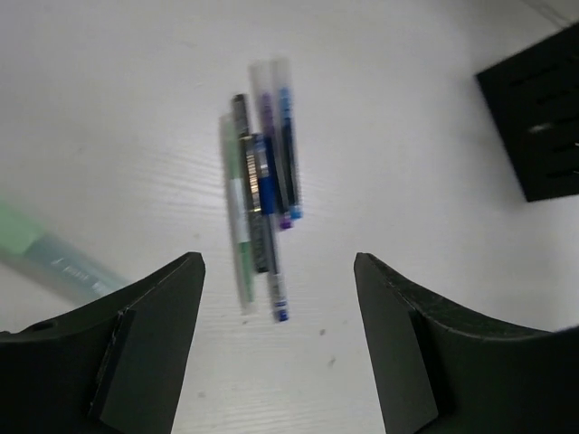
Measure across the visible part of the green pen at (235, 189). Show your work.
True span ≈ 14.5 cm
Endpoints: (227, 117), (250, 302)
Span in pixels = √((250 − 227)² + (302 − 117)²) = 186 px
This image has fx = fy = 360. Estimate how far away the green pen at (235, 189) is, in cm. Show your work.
Distance = focal length × true span / span in pixels = 360 × 14.5 / 186 = 28.1 cm
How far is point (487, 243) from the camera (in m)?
0.422
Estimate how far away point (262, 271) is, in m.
0.271
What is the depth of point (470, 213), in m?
0.413
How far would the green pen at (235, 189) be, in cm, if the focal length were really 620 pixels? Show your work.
Distance = focal length × true span / span in pixels = 620 × 14.5 / 186 = 48.3 cm
